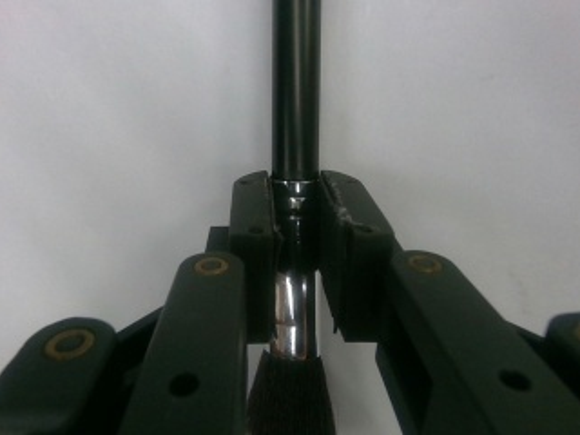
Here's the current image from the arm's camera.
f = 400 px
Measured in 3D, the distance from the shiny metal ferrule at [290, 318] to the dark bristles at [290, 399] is 2 centimeters.
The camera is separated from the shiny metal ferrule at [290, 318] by 9 centimeters.
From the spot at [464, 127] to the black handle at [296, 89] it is 5 centimeters.
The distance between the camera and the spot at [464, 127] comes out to 11 centimeters.
